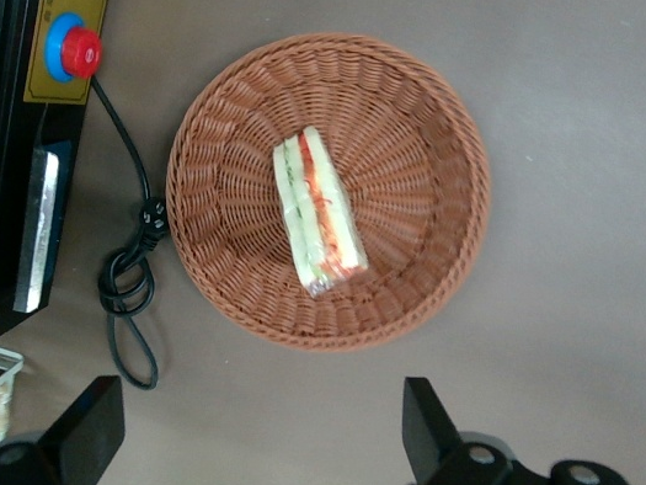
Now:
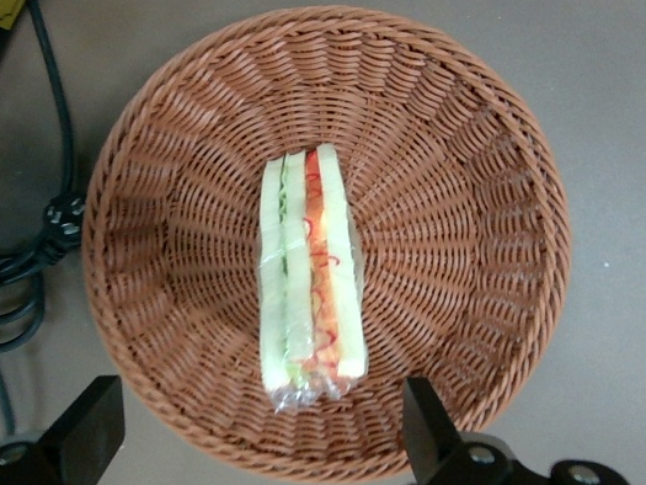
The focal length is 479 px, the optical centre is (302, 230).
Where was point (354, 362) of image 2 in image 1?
[350, 258]
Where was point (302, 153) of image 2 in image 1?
[295, 136]
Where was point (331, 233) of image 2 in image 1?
[323, 185]
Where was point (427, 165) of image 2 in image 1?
[382, 122]
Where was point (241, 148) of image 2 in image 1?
[255, 142]
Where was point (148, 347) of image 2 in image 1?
[228, 287]
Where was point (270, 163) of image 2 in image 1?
[276, 148]
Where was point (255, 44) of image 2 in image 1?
[246, 75]
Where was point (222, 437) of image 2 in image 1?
[289, 333]
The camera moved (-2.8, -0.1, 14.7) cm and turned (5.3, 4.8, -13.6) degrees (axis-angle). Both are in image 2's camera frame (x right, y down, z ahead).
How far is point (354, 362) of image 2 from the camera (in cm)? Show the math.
Same point in image 1: (350, 258)
Lens distortion: small
With the camera's turn undone = (350, 258) rotated by (-5.3, -4.8, 13.6) degrees = (297, 308)
Disparity in x = 297 - 354 = -57 px
Pixels from centre = 297 - 302 = -5 px
Depth = (focal length * move right - pixels from centre * move ahead) / disparity = (479 * (-2.8) - (-5) * 14.7) / (-57) = (-1341.2 - (-73.5)) / (-57) = -1267.7 / (-57) = 22.2 cm
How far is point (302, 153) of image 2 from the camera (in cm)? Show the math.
Same point in image 1: (295, 136)
Lens distortion: small
With the camera's turn undone = (295, 136) rotated by (-5.3, -4.8, 13.6) degrees = (272, 177)
Disparity in x = 272 - 302 = -30 px
Pixels from centre = 272 - 302 = -30 px
Depth = (focal length * move right - pixels from centre * move ahead) / disparity = (479 * (-2.8) - (-30) * 14.7) / (-30) = (-1341.2 - (-441)) / (-30) = -900.2 / (-30) = 30.0 cm
